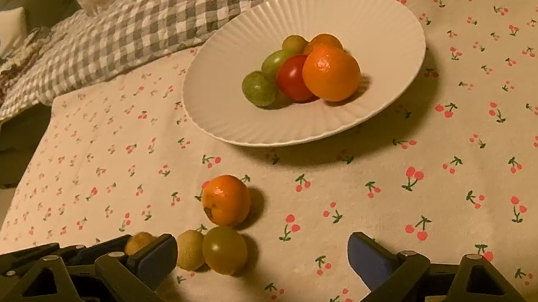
A guess about which side of the orange fruit at pixel [330, 73] the small pale yellow fruit at pixel [190, 242] is on turned out correct. Which side was guessed, right or left? left
If this picture were rotated 180 degrees, would the orange fruit at pixel [330, 73] end up to the left or right of the small pale yellow fruit at pixel [190, 242]? left
